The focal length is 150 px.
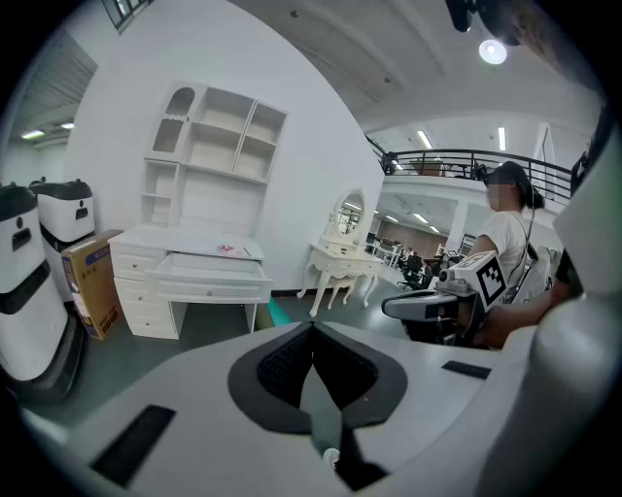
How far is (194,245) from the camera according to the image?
2.539 ft

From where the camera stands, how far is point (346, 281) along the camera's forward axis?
1.822 m

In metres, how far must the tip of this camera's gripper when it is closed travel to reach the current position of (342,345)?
0.042

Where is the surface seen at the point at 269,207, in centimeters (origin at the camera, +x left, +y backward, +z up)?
(40.9, -142.2, 43.1)

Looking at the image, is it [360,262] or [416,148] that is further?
[416,148]

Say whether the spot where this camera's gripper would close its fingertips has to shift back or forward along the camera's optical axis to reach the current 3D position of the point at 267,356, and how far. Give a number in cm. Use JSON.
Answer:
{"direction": "back", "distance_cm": 5.2}

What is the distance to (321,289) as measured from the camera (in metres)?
1.556

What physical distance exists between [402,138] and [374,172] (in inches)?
126.35

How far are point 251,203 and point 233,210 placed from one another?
0.581ft

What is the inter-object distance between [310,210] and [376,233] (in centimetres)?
517.3

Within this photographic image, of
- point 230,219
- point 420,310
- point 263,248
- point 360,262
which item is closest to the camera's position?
point 420,310

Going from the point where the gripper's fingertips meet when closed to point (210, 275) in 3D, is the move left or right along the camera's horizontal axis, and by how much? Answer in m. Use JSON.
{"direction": "left", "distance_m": 0.597}

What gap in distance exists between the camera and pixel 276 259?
1.647m

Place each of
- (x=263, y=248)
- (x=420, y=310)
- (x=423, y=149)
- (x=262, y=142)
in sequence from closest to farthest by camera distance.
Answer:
(x=420, y=310) → (x=262, y=142) → (x=263, y=248) → (x=423, y=149)

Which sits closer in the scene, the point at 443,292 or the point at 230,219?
the point at 443,292

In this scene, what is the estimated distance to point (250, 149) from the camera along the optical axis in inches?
44.68

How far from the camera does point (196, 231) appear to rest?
1030 mm

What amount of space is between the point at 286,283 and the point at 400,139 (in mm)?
5209

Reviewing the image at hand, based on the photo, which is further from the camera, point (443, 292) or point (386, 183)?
point (386, 183)

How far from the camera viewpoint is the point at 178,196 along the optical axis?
35.18 inches

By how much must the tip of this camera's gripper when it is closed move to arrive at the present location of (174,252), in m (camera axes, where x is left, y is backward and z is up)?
(0.806, -0.572, 0.035)

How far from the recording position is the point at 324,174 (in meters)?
1.593

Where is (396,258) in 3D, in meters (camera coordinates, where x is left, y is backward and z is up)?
(-3.752, -5.894, -0.391)

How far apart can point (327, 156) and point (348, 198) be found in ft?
1.966

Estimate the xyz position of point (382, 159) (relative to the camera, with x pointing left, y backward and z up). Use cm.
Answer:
(-241.3, -417.7, 302.7)

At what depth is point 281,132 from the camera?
100.9 centimetres

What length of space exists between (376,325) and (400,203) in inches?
194.47
